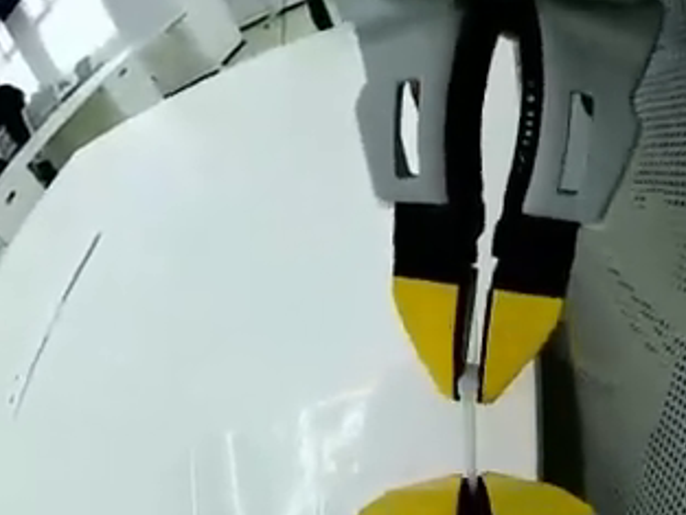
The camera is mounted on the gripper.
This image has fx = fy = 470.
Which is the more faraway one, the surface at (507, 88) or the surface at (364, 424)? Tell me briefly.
the surface at (507, 88)
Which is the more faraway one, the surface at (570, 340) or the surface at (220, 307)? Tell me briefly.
the surface at (220, 307)
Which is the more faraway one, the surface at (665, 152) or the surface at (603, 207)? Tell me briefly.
the surface at (665, 152)
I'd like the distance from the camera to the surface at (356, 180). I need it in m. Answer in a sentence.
I'd say 0.394 m.
